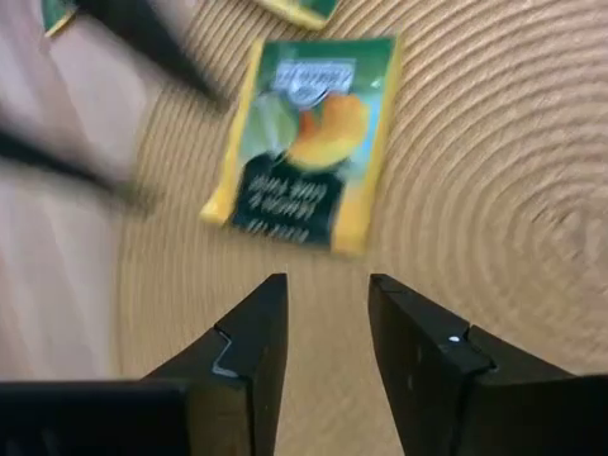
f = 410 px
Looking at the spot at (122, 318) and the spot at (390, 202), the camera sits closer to the spot at (390, 202).
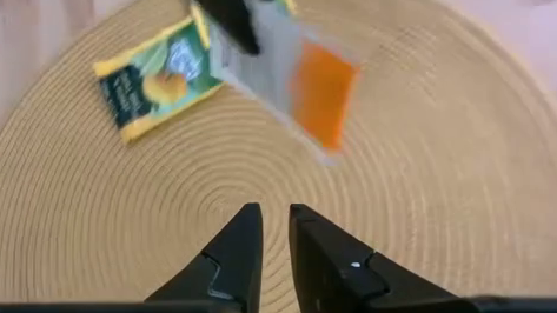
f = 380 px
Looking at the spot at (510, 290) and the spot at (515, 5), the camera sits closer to the spot at (510, 290).
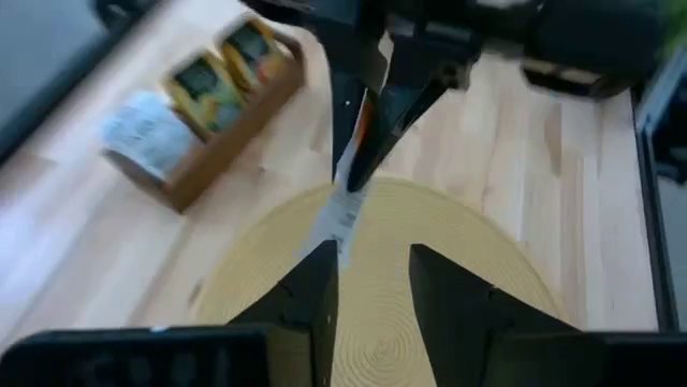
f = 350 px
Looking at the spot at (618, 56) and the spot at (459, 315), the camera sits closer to the spot at (459, 315).
